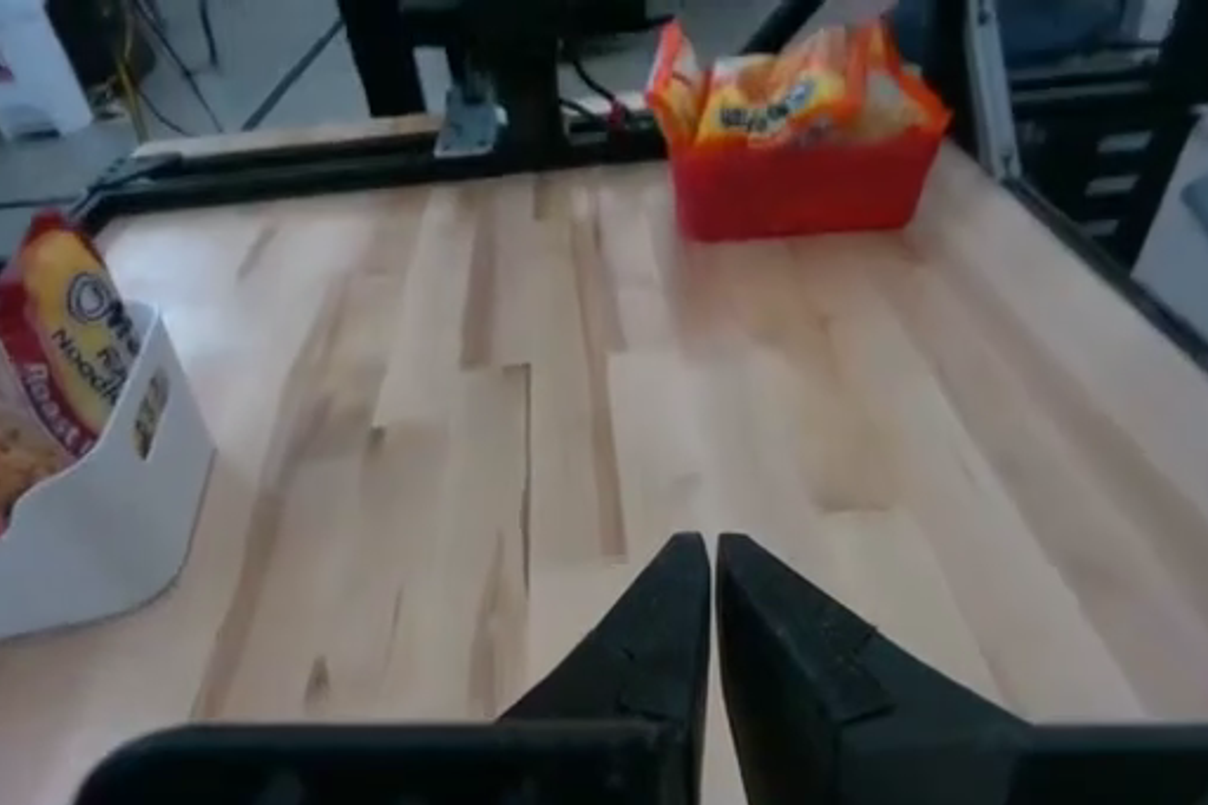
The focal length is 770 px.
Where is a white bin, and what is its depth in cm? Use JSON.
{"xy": [93, 546], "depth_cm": 30.3}
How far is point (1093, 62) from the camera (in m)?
0.724
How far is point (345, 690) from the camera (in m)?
0.298
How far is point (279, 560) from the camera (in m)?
0.349
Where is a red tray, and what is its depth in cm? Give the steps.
Position in the image: (784, 190)
Edges: (676, 200), (925, 177)
Apparent size = √((925 − 676)² + (200 − 177)²) = 250 px
Physical size ≈ 17.0 cm
Depth = focal length × physical size ÷ apparent size = 770 × 17.0 ÷ 250 = 52.4 cm
